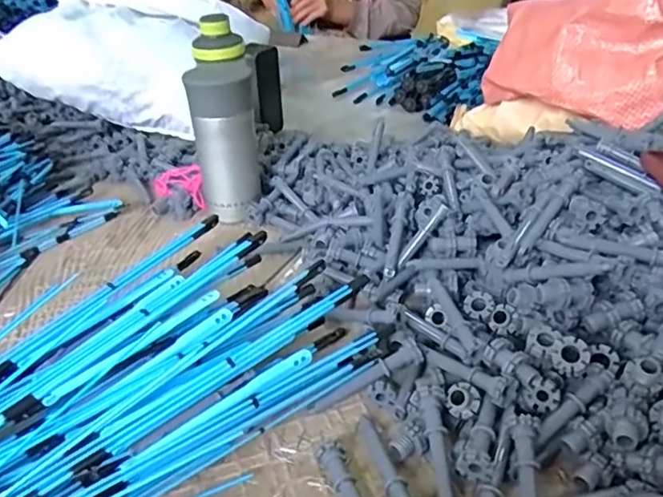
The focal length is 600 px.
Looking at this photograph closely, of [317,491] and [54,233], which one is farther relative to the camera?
[54,233]

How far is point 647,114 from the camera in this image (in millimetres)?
640

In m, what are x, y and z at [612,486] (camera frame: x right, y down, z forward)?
(0.174, 0.147, 0.370)

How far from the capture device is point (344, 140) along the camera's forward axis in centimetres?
87.4

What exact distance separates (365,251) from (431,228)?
0.226 feet

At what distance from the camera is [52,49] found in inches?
38.31

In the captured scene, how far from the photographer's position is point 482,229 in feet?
1.83

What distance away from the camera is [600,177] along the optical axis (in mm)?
556

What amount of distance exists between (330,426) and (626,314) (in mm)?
227

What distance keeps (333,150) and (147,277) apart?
1.244ft

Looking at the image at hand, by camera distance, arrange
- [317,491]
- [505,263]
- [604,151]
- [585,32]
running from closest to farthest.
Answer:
1. [317,491]
2. [505,263]
3. [604,151]
4. [585,32]

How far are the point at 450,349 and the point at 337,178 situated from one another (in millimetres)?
318

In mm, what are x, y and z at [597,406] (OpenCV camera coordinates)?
(175, 104, 394)

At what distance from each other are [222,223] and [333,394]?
31.3 cm

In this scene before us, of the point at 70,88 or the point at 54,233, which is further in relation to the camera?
the point at 70,88

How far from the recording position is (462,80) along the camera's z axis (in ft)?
3.18

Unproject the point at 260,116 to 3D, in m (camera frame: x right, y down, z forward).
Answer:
(-0.107, -0.198, 0.897)

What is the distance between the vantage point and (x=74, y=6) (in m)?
0.99

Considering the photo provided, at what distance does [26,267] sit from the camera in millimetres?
645

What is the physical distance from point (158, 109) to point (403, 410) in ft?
2.12

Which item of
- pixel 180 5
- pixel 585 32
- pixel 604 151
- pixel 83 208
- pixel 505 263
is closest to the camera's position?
pixel 505 263

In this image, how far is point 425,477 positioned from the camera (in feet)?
1.30

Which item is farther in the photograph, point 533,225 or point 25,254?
point 25,254
